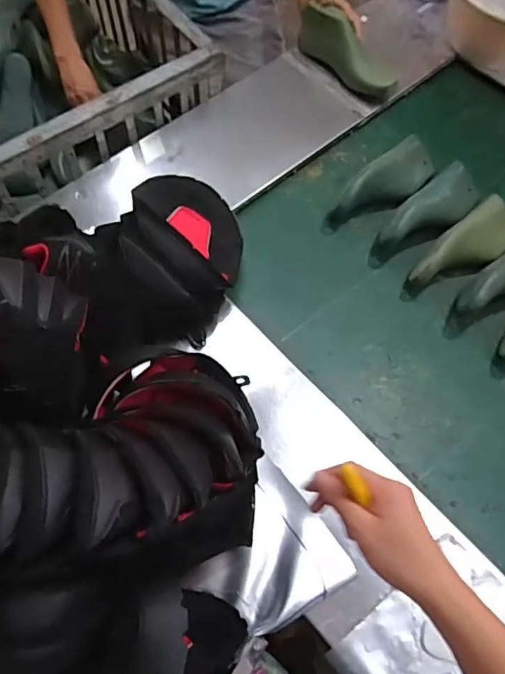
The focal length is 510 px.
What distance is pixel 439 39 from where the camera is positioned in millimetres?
1147

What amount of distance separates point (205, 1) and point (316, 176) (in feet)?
1.768

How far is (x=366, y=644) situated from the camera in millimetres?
655

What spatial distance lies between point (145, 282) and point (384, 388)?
0.419 meters

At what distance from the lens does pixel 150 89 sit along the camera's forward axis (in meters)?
0.953

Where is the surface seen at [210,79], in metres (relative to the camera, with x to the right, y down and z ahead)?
(-0.084, -0.506, 1.033)

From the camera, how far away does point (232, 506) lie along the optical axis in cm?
64.4

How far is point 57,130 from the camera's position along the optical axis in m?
0.907

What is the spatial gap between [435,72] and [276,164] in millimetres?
411

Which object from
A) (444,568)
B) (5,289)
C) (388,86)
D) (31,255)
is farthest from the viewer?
(388,86)

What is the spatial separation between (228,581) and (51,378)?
0.362 m

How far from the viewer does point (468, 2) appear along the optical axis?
1.073m

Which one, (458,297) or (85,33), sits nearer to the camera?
(458,297)

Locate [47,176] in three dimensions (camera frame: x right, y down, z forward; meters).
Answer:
(-0.516, -0.399, 1.283)

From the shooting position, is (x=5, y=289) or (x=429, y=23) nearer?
(x=5, y=289)

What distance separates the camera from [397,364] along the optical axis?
867 mm

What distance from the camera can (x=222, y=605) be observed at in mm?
627

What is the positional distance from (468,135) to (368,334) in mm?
518

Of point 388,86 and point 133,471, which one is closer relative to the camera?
point 133,471

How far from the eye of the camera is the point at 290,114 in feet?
3.536

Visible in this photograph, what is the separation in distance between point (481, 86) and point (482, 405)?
2.307 feet

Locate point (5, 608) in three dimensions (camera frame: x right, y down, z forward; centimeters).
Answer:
(-21.5, 23.6, 42.5)

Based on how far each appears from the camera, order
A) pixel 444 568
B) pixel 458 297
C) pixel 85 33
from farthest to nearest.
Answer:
1. pixel 85 33
2. pixel 458 297
3. pixel 444 568
